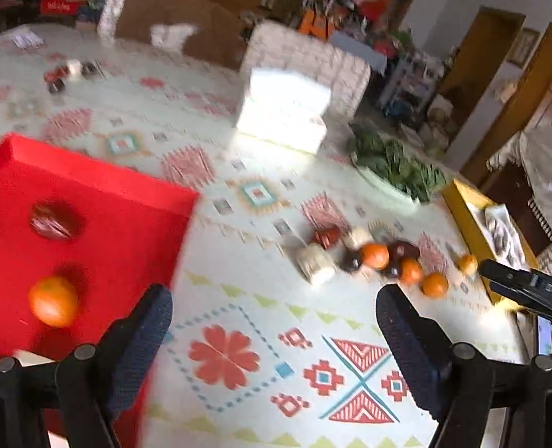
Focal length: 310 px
the dark red fruit @ 51,220 camera depth:
20.1 centimeters
depth to pixel 158,300:
9.8 centimeters
pixel 239,39 distance to camera:
81.7 centimeters
spatial distance the dark red fruit @ 51,220 to the red tray @ 126,228:
7.3 centimeters
farther of the red tray @ 126,228 and pixel 225,367:
the red tray @ 126,228
camera depth of pixel 215,322:
23.5 centimeters
